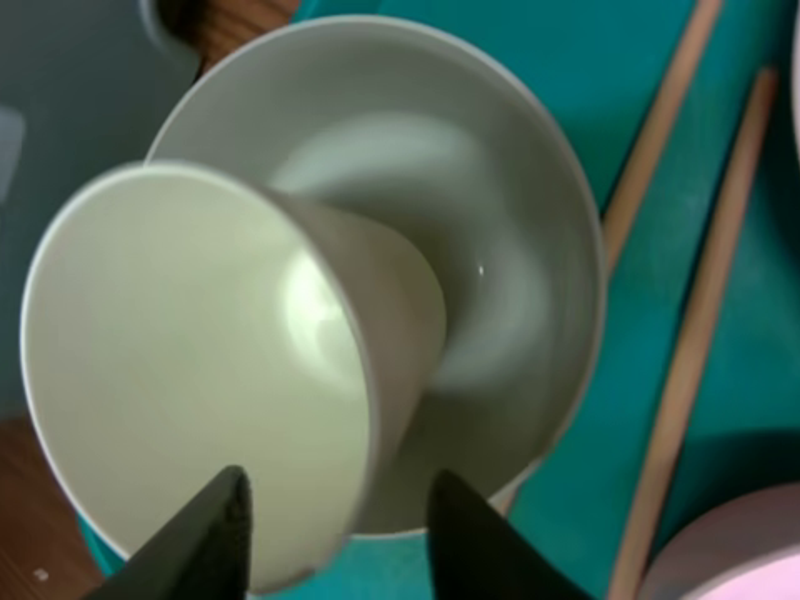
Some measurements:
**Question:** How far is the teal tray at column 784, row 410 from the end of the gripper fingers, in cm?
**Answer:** 11.6 cm.

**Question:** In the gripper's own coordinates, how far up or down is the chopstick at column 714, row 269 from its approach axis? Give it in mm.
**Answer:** Up: 24 mm.

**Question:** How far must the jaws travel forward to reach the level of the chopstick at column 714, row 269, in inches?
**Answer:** 2.0 in.

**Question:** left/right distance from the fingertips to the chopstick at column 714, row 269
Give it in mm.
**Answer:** Right: 91 mm.

